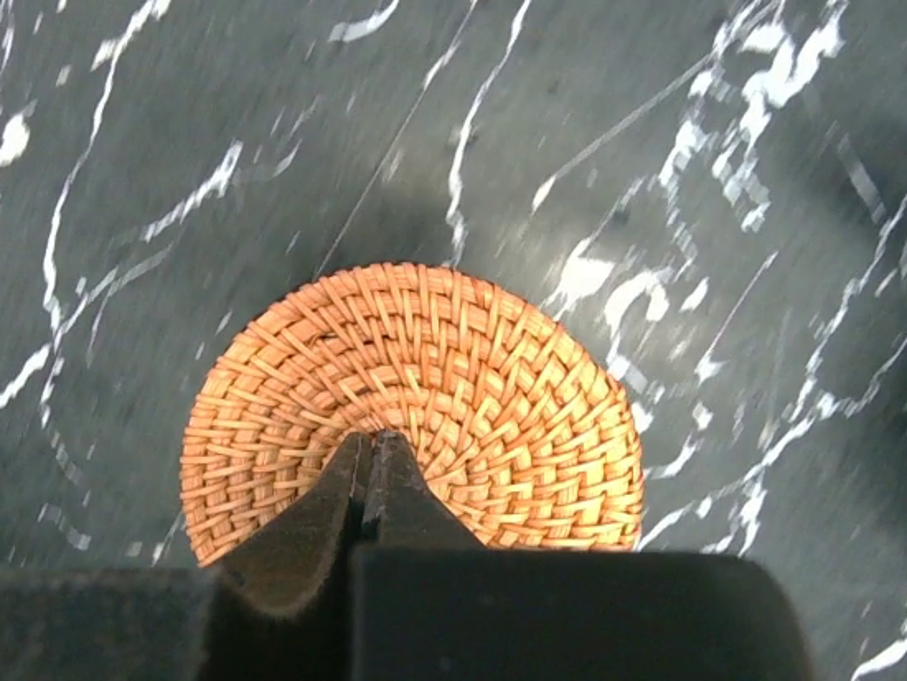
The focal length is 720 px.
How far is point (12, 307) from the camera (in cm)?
15.6
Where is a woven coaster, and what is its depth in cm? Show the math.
Pixel: (401, 348)
Endpoints: (190, 417), (627, 402)
Span in pixels = √((627 - 190)² + (417 - 402)²) = 437 px
Actual span ≈ 9.1 cm
Distance from the camera = focal length · actual span / span in pixels = 720 · 9.1 / 437 = 15.0 cm
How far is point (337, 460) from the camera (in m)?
0.12
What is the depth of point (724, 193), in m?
0.15
